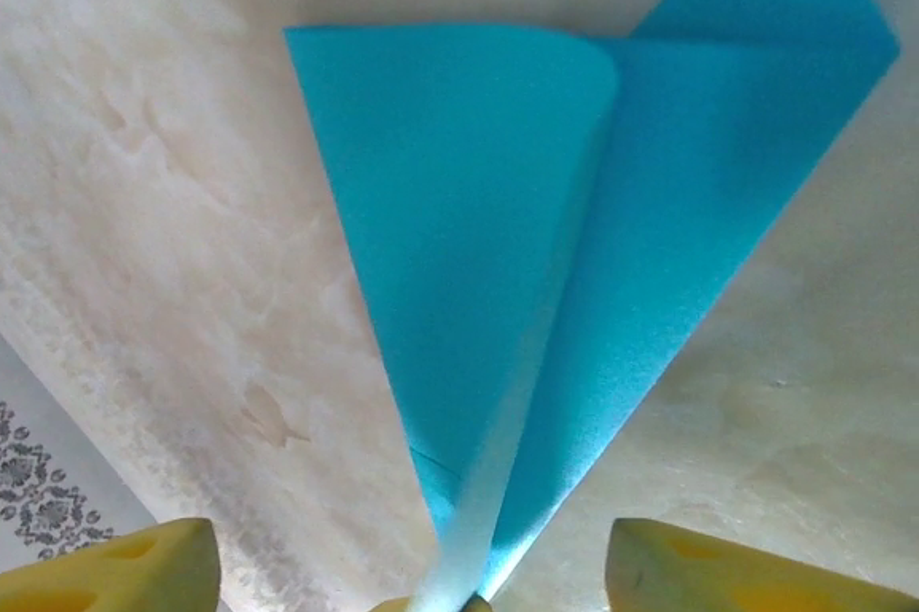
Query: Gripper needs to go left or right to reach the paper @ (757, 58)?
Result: right
